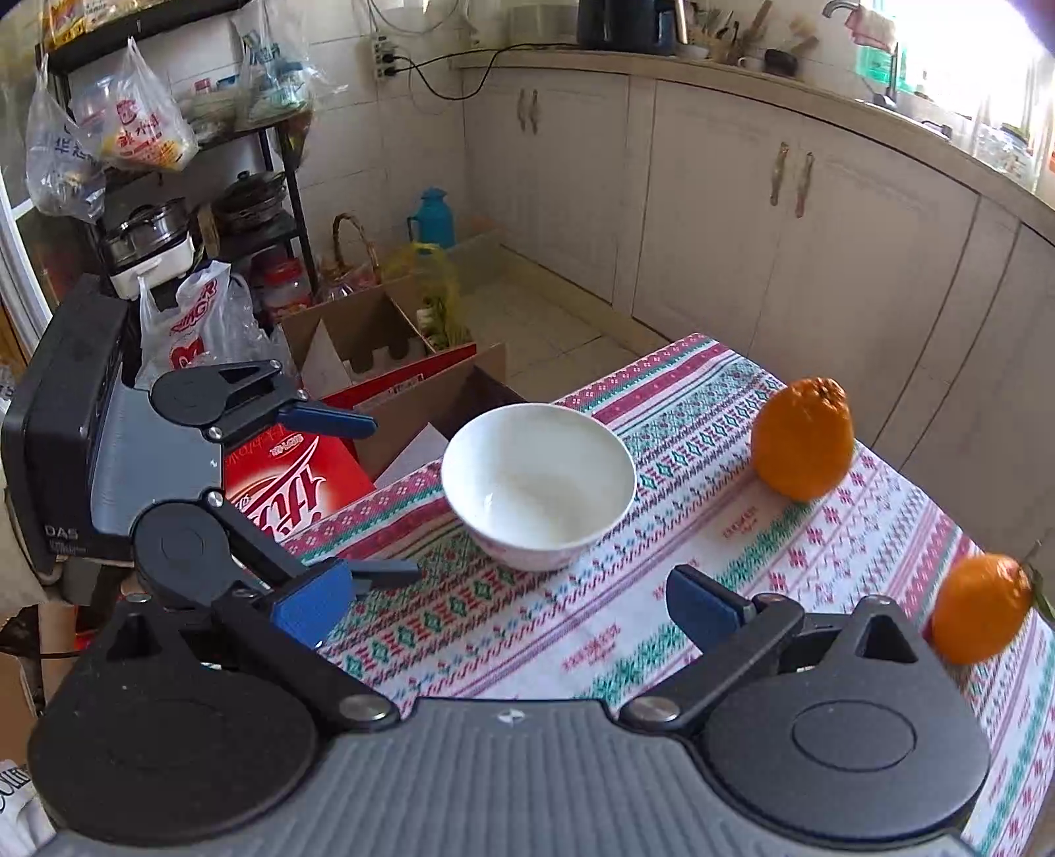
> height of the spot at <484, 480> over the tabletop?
1.1 in.
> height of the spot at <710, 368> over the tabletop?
0.0 in.
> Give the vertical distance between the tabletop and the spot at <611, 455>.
1.9 in.
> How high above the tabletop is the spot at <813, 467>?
1.8 in.
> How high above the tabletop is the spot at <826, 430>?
2.8 in.
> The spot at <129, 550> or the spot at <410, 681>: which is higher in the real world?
The spot at <129, 550>.
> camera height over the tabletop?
10.6 in.
